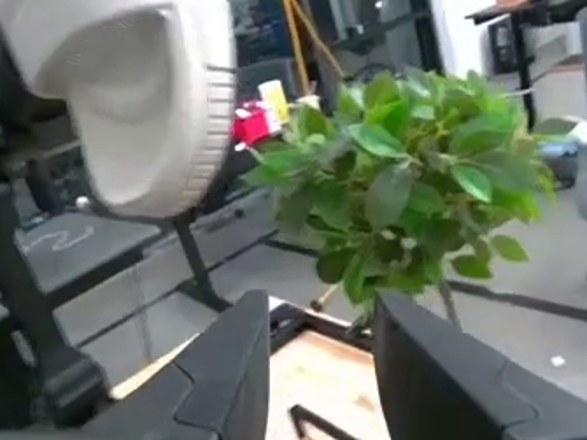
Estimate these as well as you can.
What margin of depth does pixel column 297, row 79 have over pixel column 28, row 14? about 3.0 meters
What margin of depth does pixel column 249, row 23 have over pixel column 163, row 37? about 3.9 meters
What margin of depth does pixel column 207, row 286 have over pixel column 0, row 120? about 2.8 meters
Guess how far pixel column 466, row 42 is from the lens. about 5.0 meters
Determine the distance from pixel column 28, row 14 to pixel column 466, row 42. about 5.2 meters
